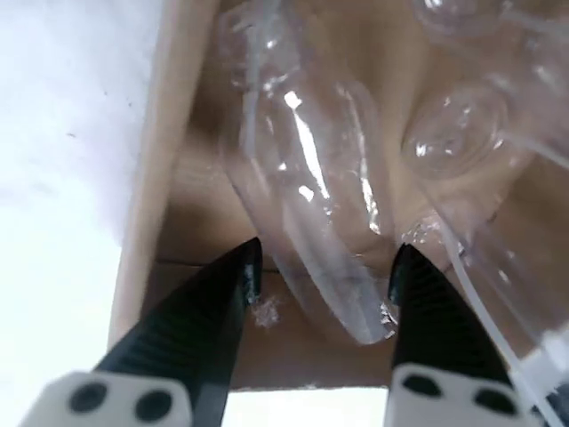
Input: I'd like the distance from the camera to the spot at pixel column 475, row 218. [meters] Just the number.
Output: 0.184
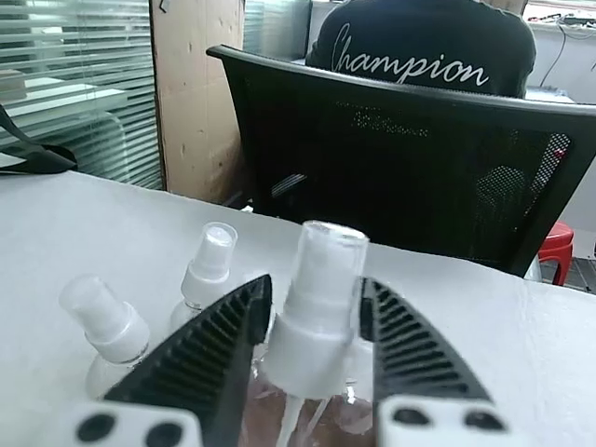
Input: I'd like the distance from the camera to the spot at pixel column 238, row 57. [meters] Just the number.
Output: 0.489
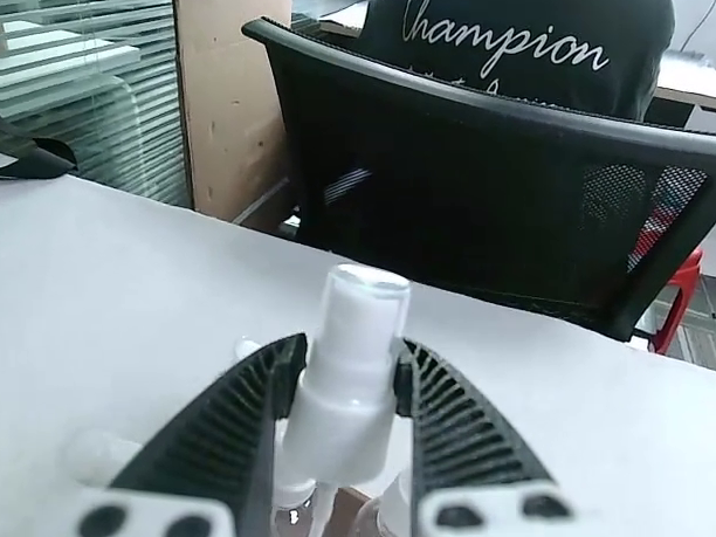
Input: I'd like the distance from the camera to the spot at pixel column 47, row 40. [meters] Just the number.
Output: 0.768
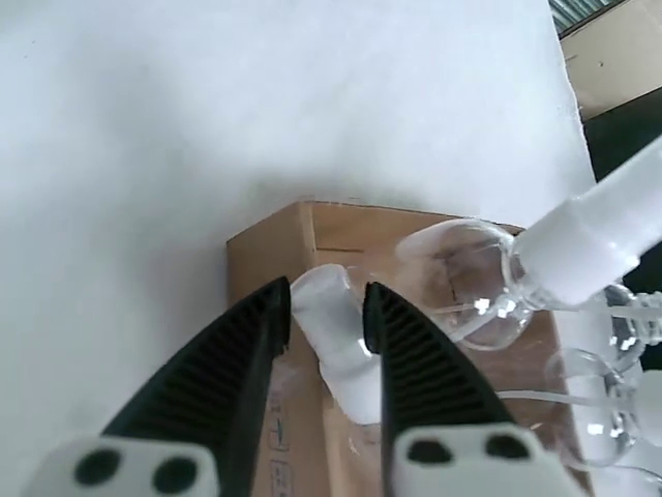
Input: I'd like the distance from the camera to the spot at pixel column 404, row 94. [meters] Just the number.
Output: 0.296
